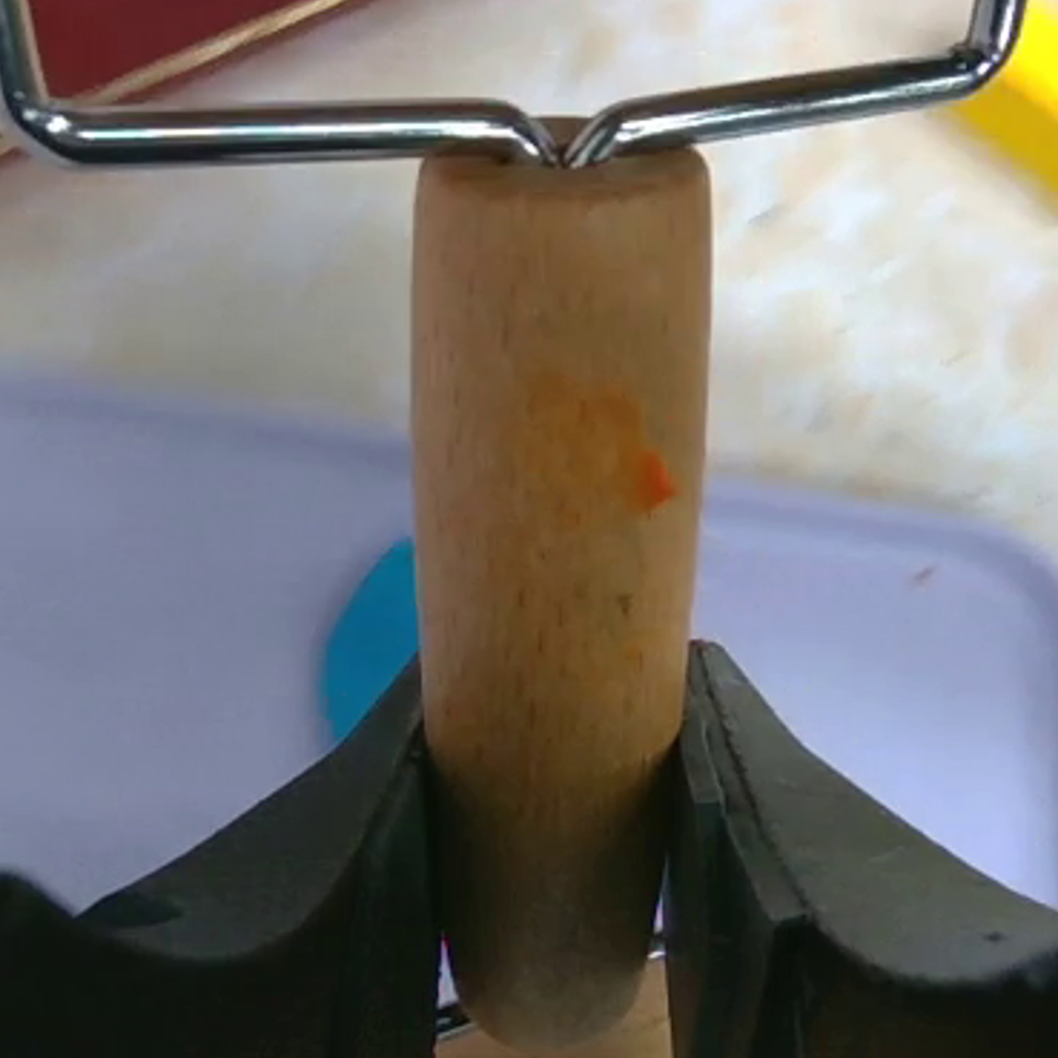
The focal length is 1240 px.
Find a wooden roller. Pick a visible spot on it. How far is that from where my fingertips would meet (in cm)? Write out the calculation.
Where the fingertips would meet: at (573, 675), depth ≈ 14.9 cm
Wooden roller: at (566, 253), depth ≈ 8.6 cm
Forward = object depth − fingertip depth = 8.6 − 14.9 = -6.3 cm
Right of the fingertips ≈ -0.1 cm
Down from the fingertips ≈ -3.7 cm
Total distance = √(forward² + right² + down²) = √((-6.3)² + (-0.1)² + (-3.7)²) = 7.3 cm
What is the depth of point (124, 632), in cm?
23.9
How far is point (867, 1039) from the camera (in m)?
0.053
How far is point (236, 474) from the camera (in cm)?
25.2
